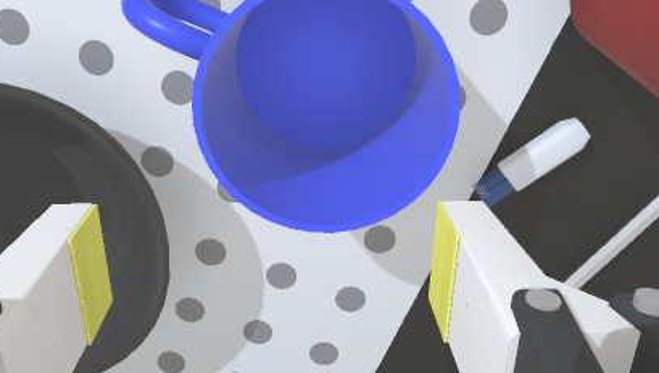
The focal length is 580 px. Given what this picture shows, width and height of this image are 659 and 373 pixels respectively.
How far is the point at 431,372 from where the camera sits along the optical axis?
1.102 feet

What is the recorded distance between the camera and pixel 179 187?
0.288m

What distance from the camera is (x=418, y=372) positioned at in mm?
336

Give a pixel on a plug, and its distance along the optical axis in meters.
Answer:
(532, 161), 0.271 meters

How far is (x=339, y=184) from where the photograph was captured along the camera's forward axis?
236 mm

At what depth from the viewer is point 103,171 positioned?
0.279 meters

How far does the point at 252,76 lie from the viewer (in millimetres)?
262

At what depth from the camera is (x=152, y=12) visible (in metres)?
0.187

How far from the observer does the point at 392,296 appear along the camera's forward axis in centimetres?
31.4

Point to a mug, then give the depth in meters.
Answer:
[312,93], 0.265 meters
